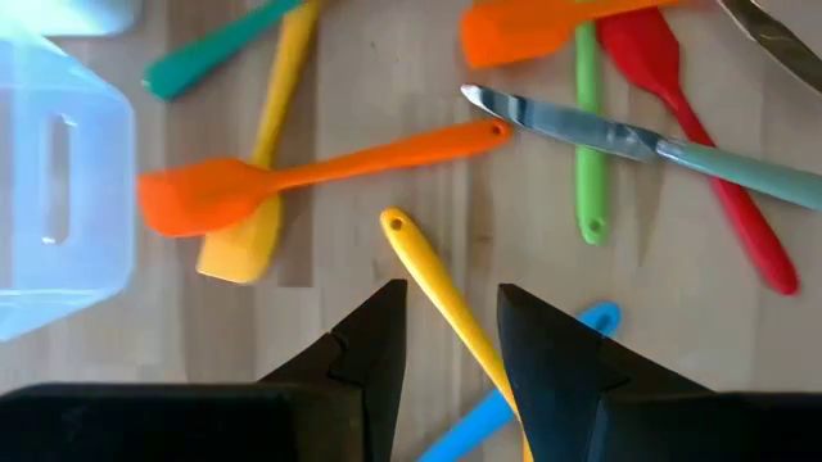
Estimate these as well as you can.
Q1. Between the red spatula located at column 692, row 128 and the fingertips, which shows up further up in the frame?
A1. the red spatula located at column 692, row 128

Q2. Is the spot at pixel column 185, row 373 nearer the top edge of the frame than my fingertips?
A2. no

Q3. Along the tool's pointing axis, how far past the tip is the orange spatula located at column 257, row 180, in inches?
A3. 5.0

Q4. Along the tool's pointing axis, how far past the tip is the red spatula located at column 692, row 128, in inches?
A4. 5.9

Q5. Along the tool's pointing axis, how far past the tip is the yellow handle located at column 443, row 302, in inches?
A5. 4.2

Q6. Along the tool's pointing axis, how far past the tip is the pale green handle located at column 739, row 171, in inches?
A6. 5.2

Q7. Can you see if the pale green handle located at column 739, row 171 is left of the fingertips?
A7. no

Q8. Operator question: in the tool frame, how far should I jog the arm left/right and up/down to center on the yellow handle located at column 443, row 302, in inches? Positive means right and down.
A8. [0.2, 2.3]

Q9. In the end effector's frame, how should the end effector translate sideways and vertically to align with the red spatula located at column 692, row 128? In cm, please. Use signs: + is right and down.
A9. [15.2, -3.1]

